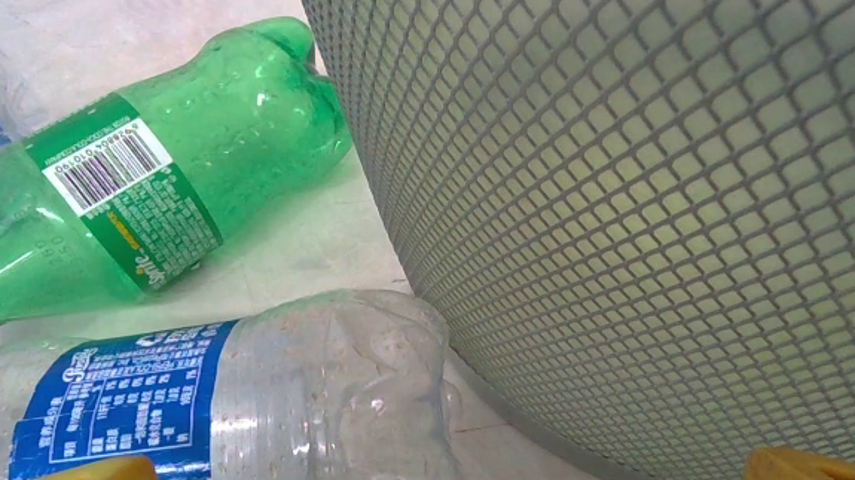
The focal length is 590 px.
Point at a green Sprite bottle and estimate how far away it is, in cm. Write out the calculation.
Position in the image: (97, 208)
Endpoints: (96, 101), (186, 269)
Apparent size = sqrt((186 - 96)^2 + (269 - 101)^2) = 191 px
Physical size ≈ 5.9 cm
Distance = focal length * physical size / apparent size = 590 * 5.9 / 191 = 18.2 cm
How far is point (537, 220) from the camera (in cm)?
8.7
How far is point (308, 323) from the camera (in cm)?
12.7
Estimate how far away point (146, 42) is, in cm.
32.8
